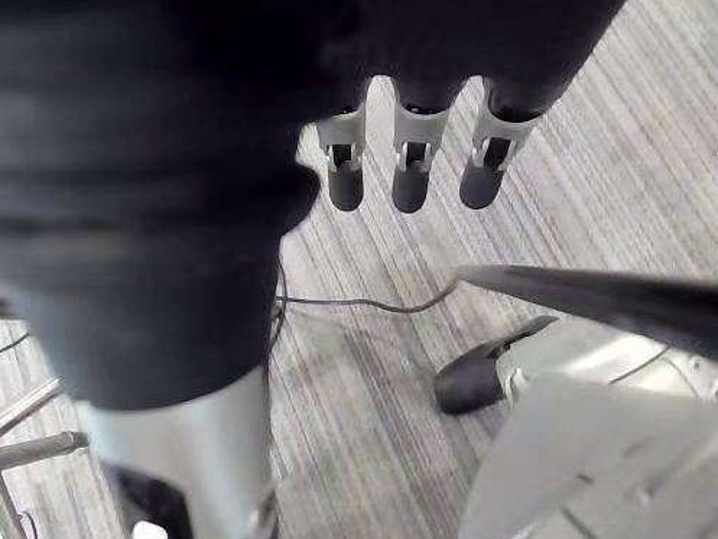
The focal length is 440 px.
1. What depth would a depth sensor at the camera report for the point at [305, 291]?
Approximately 71.0 cm
2. Report the depth value at the point at [545, 87].
Approximately 9.0 cm
3. Range to the point at [137, 346]?
Approximately 6.0 cm
4. Range to the point at [265, 113]?
Approximately 5.4 cm
5. Identify the one closer to the camera: the point at [188, 269] or the point at [72, 476].
The point at [188, 269]
